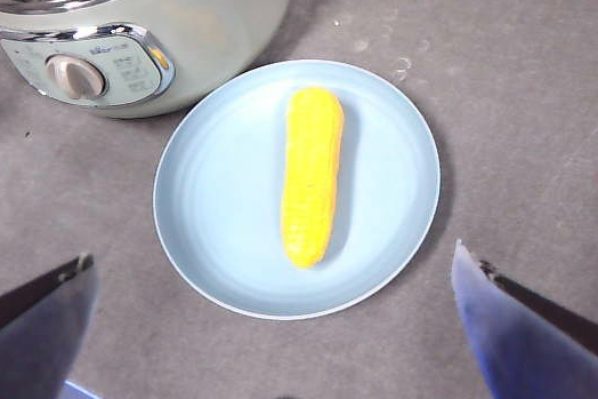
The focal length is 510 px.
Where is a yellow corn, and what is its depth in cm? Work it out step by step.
Pixel: (314, 121)
Opposite edges: (286, 176), (336, 178)
Apparent size = √((336 − 286)² + (178 − 176)²) = 50 px
Real size ≈ 3.4 cm
Depth = focal length × real size ÷ apparent size = 510 × 3.4 ÷ 50 = 34.7 cm
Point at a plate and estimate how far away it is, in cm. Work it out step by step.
Pixel: (218, 186)
Opposite edges: (154, 189), (438, 189)
Apparent size = 438 − 154 = 284 px
Real size ≈ 19.8 cm
Depth = focal length × real size ÷ apparent size = 510 × 19.8 ÷ 284 = 35.6 cm
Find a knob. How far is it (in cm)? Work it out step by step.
Pixel: (77, 78)
Opposite edges: (55, 55), (96, 97)
Apparent size = √((96 − 55)² + (97 − 55)²) = 59 px
Real size ≈ 3.8 cm
Depth = focal length × real size ÷ apparent size = 510 × 3.8 ÷ 59 = 32.8 cm
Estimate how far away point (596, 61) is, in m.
0.376
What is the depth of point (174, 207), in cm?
37.3
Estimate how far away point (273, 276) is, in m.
0.341
